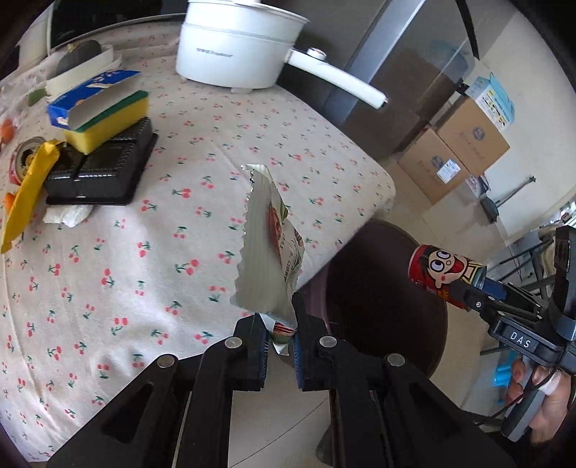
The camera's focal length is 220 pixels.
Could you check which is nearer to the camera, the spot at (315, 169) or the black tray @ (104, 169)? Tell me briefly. the black tray @ (104, 169)
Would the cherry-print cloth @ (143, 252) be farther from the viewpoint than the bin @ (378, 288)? No.
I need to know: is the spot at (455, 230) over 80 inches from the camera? No.
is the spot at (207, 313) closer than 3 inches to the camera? No.
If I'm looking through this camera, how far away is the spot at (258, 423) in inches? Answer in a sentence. It's about 14.0 inches away.
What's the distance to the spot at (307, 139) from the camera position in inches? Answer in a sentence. It's about 12.1 inches away.
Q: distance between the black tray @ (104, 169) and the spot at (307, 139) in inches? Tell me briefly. Approximately 10.7 inches.
